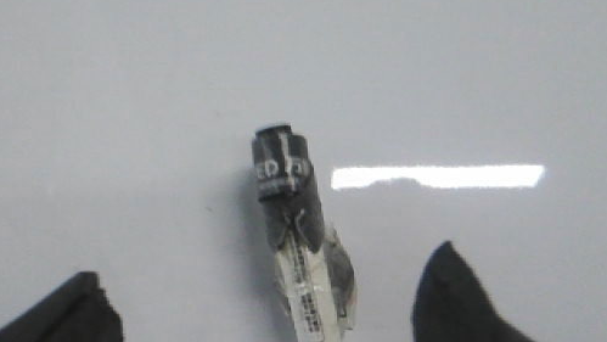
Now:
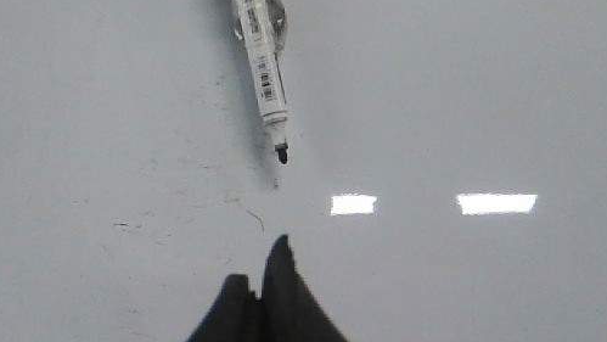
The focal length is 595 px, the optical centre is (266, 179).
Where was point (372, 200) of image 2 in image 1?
out of view
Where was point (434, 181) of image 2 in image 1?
out of view
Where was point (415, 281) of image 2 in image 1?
out of view
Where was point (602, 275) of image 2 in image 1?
out of view
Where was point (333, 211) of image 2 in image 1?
out of view
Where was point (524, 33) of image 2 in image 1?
out of view
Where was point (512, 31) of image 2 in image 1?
out of view
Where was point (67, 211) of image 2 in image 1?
out of view
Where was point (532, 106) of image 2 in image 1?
out of view
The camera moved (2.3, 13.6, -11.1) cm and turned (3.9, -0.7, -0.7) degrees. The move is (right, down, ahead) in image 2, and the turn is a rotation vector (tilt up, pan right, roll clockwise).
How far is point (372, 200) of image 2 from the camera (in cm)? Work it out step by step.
Same point in image 1: out of view, so can't triangulate
Estimated depth ≈ 31.8 cm
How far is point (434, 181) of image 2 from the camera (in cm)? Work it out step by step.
Same point in image 1: out of view, so can't triangulate
Estimated depth ≈ 31.8 cm
